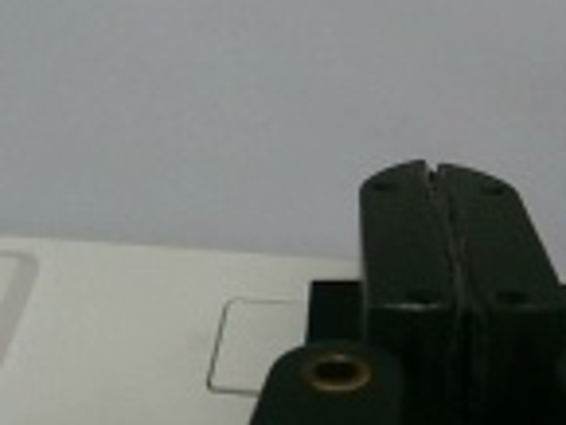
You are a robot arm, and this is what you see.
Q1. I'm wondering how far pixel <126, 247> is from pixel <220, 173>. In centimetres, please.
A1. Best guess: 4 centimetres.

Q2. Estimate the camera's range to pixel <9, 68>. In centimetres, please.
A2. The depth is 19 centimetres.

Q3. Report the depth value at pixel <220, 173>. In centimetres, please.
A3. Estimated at 17 centimetres.

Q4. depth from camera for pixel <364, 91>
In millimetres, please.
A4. That's 175 millimetres.

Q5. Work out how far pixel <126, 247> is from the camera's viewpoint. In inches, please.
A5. Estimated at 5 inches.

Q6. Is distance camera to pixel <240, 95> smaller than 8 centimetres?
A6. no

